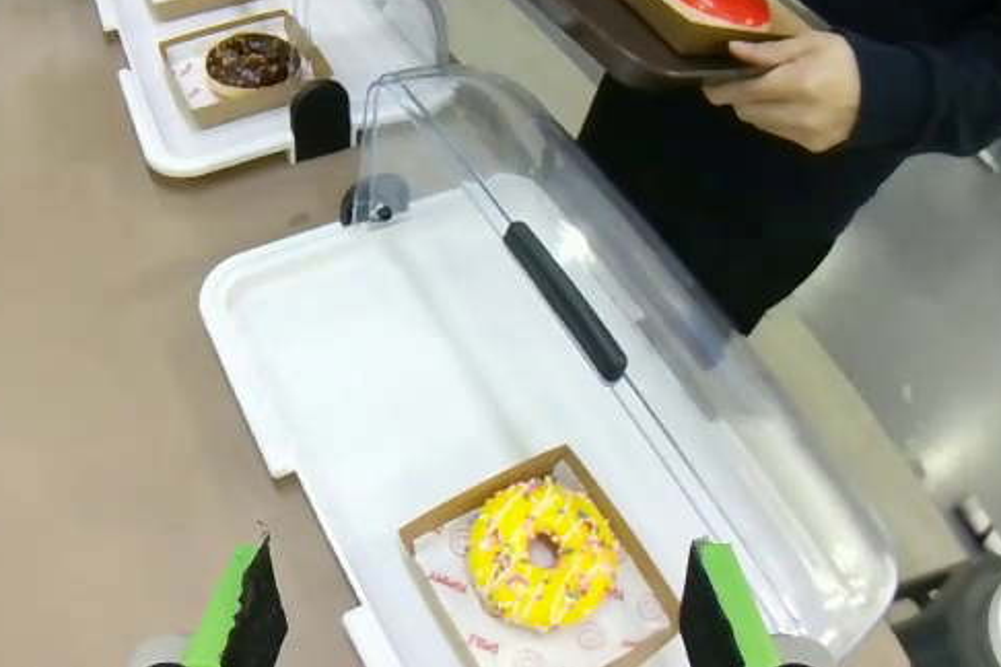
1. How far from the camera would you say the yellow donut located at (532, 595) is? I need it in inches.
Roughly 16.7 in from the viewpoint.
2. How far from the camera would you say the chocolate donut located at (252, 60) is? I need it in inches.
Roughly 26.4 in from the viewpoint.
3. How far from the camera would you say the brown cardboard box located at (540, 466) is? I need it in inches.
Roughly 18.7 in from the viewpoint.
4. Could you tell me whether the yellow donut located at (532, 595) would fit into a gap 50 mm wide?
No
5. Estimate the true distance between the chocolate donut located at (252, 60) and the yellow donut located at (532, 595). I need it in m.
I'd say 0.553 m.
